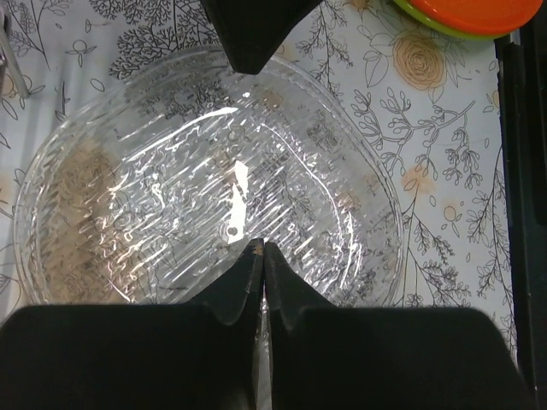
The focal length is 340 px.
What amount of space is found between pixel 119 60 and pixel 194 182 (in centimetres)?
6.7

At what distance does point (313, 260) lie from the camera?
0.549 feet

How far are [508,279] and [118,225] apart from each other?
0.727 ft

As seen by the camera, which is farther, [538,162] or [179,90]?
[538,162]

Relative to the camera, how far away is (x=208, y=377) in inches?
1.54

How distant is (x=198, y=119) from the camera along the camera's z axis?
16.2 cm

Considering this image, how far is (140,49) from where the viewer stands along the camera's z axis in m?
0.16

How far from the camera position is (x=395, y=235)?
183 mm

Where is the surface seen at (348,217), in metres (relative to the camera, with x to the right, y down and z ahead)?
(0.043, 0.005, 0.177)

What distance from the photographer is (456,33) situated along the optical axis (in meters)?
0.19

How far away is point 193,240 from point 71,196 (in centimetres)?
5.5

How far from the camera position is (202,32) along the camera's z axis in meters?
0.17

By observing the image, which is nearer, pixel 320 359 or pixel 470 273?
pixel 320 359

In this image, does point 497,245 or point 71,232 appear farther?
point 497,245

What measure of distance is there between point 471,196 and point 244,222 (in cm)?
14.3

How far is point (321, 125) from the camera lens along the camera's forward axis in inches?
7.12

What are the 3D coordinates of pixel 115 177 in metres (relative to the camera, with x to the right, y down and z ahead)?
(-0.067, -0.014, 0.148)

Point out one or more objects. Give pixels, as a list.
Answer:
- clear ribbed glass dish (214, 179)
